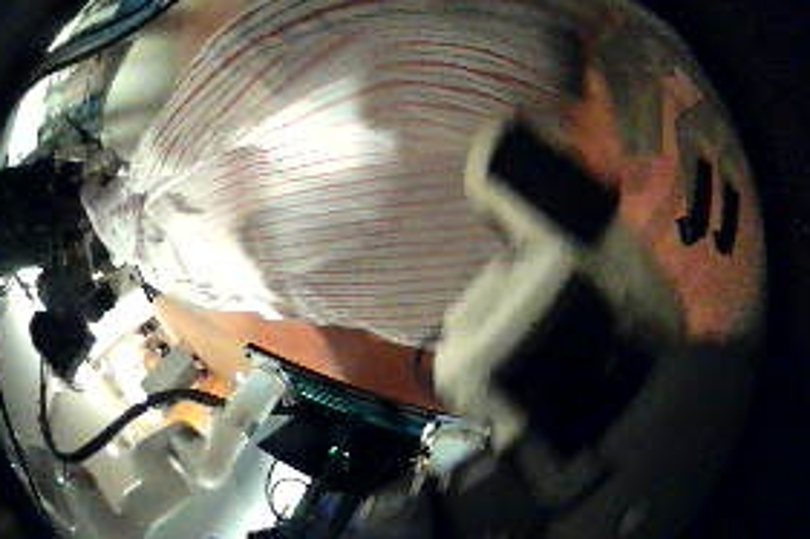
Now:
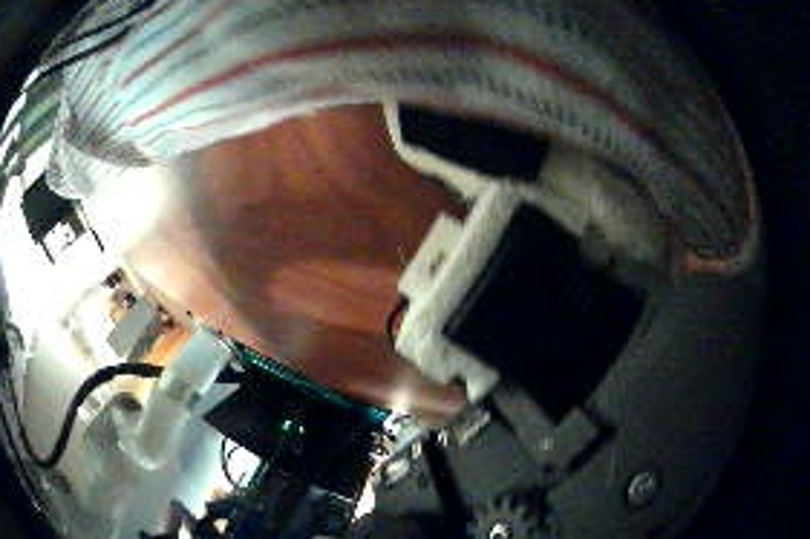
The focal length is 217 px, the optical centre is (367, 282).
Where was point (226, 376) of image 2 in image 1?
[280, 409]
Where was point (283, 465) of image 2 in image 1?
[330, 487]
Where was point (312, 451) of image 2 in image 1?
[358, 470]
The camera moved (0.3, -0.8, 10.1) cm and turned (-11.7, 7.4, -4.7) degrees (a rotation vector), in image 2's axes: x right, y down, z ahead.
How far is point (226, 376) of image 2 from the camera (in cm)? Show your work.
Same point in image 1: (280, 409)
Lens distortion: too large to triangulate
Depth ≈ 43.2 cm
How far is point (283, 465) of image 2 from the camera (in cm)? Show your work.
Same point in image 1: (330, 487)
Lens distortion: too large to triangulate
Depth ≈ 31.5 cm
